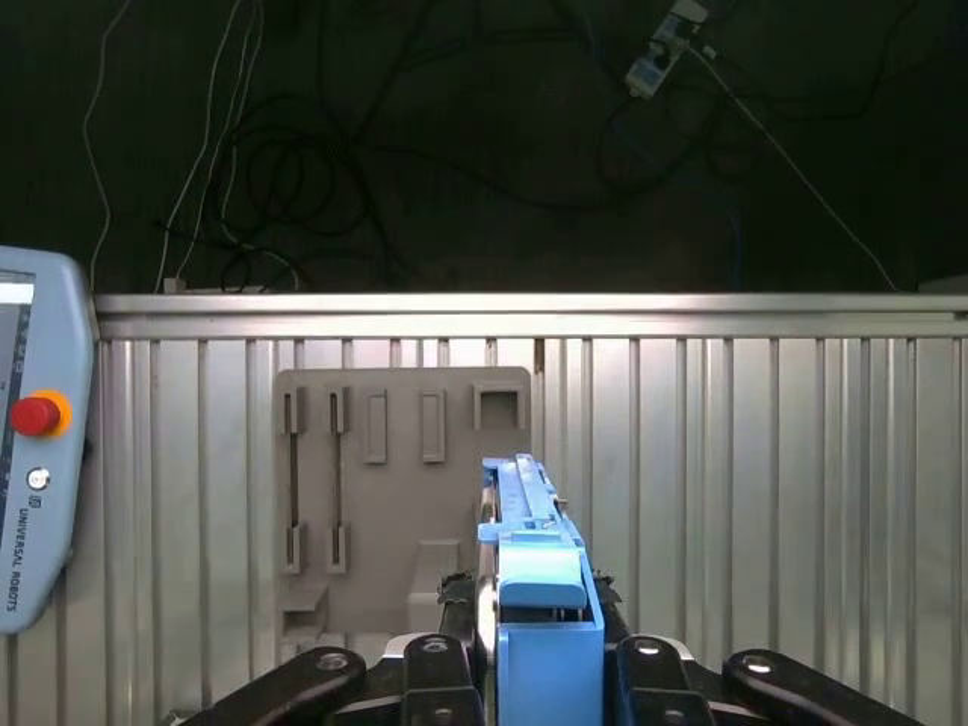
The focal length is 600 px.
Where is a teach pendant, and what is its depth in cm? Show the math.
Position in the image: (31, 454)
Edges: (48, 251), (48, 596)
Apparent span = 596 - 251 = 345 px
True span ≈ 26.5 cm
Distance = focal length * true span / apparent span = 600 * 26.5 / 345 = 46.1 cm
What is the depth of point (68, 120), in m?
1.323
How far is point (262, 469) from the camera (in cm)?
49.1
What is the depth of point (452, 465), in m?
0.484
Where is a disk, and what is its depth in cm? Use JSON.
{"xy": [530, 581], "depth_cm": 11.9}
